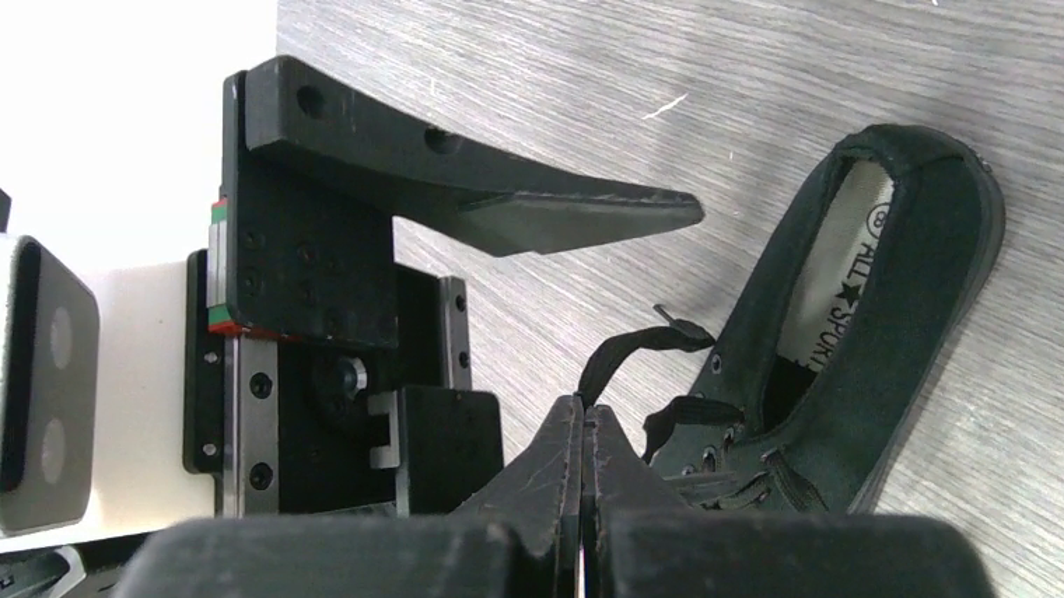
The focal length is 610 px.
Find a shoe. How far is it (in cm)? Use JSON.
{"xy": [875, 262], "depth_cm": 17.0}
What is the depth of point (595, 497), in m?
0.083
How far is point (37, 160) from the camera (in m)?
0.518
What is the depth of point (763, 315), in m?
0.209
